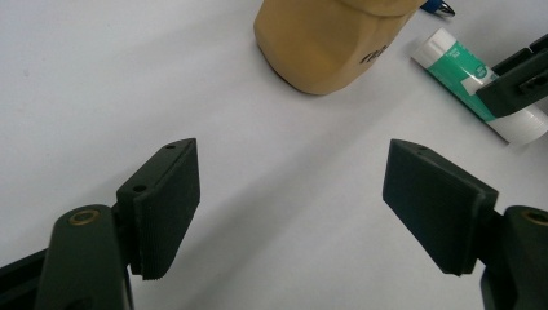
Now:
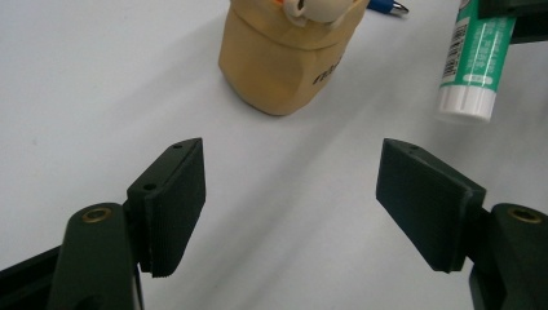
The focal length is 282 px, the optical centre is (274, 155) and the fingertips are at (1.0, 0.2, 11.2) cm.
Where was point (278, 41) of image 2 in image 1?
[340, 0]
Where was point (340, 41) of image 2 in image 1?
[405, 15]
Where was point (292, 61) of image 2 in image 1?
[350, 26]
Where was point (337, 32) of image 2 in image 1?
[408, 2]
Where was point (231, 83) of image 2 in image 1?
[264, 49]
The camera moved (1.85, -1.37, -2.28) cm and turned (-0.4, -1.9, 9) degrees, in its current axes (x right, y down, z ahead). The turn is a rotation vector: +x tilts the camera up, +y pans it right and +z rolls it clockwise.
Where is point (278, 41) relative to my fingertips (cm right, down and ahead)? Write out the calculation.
Match in image 1: (340, 0)
Lens distortion: small
Without the rotation = (340, 0) rotated by (0.4, 1.9, -9) degrees = (325, -13)
Shift in y = -13 - 41 = -54 px
Pixels from centre = -13 - 155 = -168 px
Depth = (focal length × move down - pixels from centre × move ahead) / shift = (282 × (-1.37) - (-168) × (-2.28)) / (-54) = (-386.34 - 383.04) / (-54) = -769.38 / (-54) = 14.2 cm
Right of the camera = (x - centre x) × depth / focal length = (278 - 274) × 14.2 / 282 = 0.2 cm
Down from the camera = (y - centre y) × depth / focal length = (41 - 155) × 14.2 / 282 = -5.7 cm
From the fingertips = (right, down, depth) - fingertips = (0.2, -5.7, 14.2) - (1.0, 0.2, 11.2) = (-0.8, -5.9, 3.0) cm
Between the fingers? no
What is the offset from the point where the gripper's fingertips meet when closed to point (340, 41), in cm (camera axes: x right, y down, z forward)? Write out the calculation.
Match in image 1: (405, 15)
Lens distortion: small
Without the rotation = (405, 15) rotated by (0.4, 1.9, -9) degrees = (393, -9)
Shift in x = 393 - 340 = 53 px
Pixels from centre = 393 - 274 = 119 px
Depth = (focal length × move right - pixels from centre × move ahead) / shift = (282 × 1.85 - 119 × (-2.28)) / 53 = (521.7 - (-271.32)) / 53 = 793.02 / 53 = 15.0 cm
Right of the camera = (x - centre x) × depth / focal length = (340 - 274) × 15.0 / 282 = 3.5 cm
Down from the camera = (y - centre y) × depth / focal length = (41 - 155) × 15.0 / 282 = -6.1 cm
From the fingertips = (right, down, depth) - fingertips = (3.5, -6.1, 15.0) - (1.0, 0.2, 11.2) = (2.5, -6.3, 3.8) cm
Between the fingers? no
